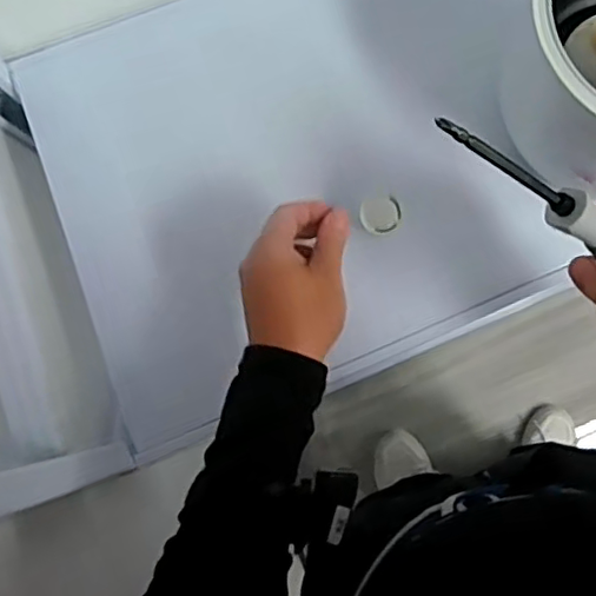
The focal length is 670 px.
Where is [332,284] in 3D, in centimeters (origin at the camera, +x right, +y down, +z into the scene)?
(2.8, -1.2, 49.6)

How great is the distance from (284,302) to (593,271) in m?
0.212

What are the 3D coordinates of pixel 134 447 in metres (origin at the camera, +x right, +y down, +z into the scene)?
(-0.136, 0.125, 0.626)

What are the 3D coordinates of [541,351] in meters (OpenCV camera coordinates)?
(0.591, 0.125, 1.581)

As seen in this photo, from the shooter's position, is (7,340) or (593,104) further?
(7,340)

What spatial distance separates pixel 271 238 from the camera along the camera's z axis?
500mm

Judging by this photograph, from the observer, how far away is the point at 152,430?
625 mm

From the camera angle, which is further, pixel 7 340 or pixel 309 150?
pixel 309 150

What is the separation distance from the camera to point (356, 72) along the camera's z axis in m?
0.615

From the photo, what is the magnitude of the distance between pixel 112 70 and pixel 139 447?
35.4cm

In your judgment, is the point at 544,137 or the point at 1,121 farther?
the point at 1,121

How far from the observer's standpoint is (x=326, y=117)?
0.616 meters

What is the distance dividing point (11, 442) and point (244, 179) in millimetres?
277

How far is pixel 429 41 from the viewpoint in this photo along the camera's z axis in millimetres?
596

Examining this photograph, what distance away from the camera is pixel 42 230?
757 millimetres

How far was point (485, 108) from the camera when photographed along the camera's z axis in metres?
0.581

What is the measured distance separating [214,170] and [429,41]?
0.234m

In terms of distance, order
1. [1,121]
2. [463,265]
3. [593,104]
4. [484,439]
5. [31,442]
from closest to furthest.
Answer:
[593,104] < [31,442] < [463,265] < [1,121] < [484,439]

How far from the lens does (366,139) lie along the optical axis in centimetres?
60.4

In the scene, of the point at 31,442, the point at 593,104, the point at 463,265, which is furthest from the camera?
the point at 463,265

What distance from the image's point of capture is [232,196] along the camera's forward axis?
24.34 inches

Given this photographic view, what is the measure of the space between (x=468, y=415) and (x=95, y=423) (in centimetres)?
101.1

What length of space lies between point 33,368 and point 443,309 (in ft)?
1.104
